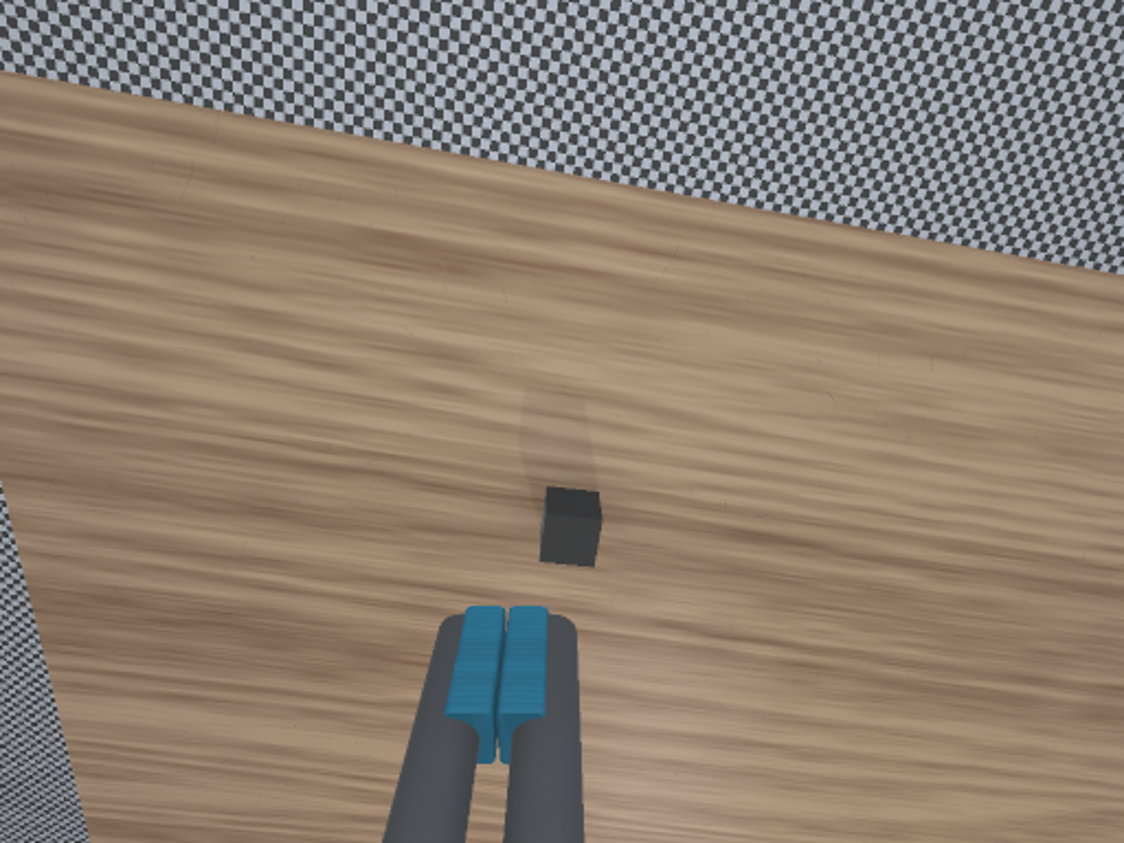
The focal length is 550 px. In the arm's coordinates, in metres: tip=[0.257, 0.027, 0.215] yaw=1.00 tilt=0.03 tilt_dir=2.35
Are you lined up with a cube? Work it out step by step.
Cube: at (569, 527)
Spot straight below the gripper: (536, 377)
Offset right in the image ≈ 0.015 m
Offset up in the image ≈ -0.066 m
Image right, in the arm's axes = (cos(yaw), sin(yaw)) = (cos(1.00), sin(1.00)) = (0.540, 0.841)
Image up, in the arm's axes = (-sin(yaw), cos(yaw)) = (-0.841, 0.540)
Move = offset right × image right + offset up × image up = 0.015 × (0.540, 0.841) + (-0.066) × (-0.841, 0.540) = (0.064, -0.023) m
Goal = tip + move = (0.257, 0.027) + (0.064, -0.023) = (0.321, 0.004) m
Length of the move = √(0.064² + (-0.023)²) = 0.068 m
Lined up (within 0.02 m)? 0.068 ≥ 0.02, so no
